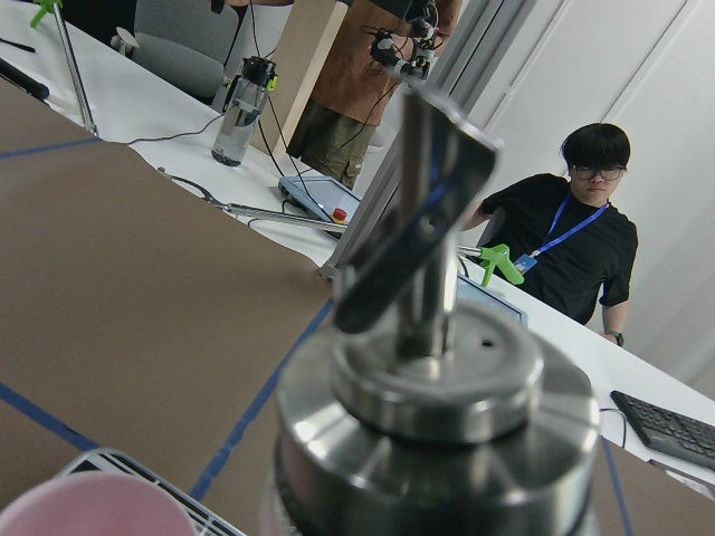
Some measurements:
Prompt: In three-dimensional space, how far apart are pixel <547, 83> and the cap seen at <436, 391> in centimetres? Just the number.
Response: 244.4

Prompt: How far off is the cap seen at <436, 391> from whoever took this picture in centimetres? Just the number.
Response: 12.5

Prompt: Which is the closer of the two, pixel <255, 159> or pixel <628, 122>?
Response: pixel <255, 159>

